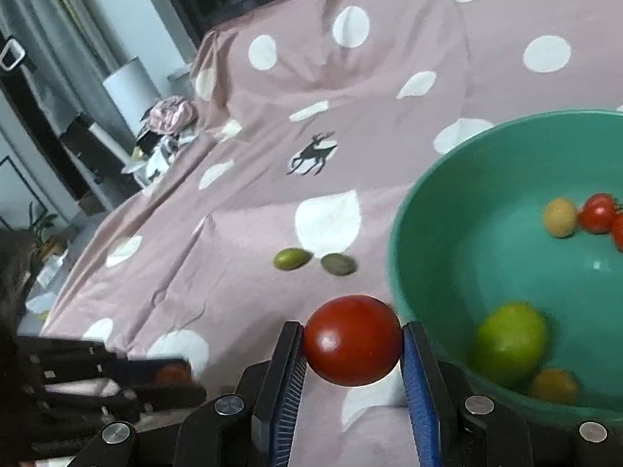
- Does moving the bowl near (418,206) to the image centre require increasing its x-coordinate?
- No
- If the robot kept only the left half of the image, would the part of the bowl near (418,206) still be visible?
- No
